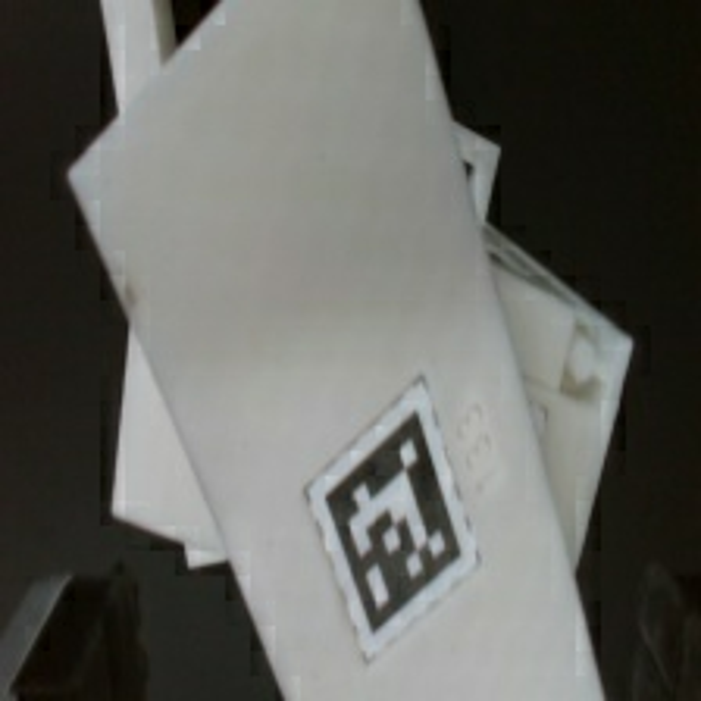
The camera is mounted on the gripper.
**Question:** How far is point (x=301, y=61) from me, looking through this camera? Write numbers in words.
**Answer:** eighty-seven millimetres

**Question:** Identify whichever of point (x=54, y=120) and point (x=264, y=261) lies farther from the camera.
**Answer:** point (x=54, y=120)

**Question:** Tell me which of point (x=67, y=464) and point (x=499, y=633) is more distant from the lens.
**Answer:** point (x=67, y=464)

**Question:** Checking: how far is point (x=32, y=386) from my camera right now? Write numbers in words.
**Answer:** two hundred forty-eight millimetres

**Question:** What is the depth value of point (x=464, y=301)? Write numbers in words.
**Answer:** ninety-four millimetres

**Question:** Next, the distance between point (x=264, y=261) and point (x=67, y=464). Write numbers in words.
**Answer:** two hundred fifteen millimetres

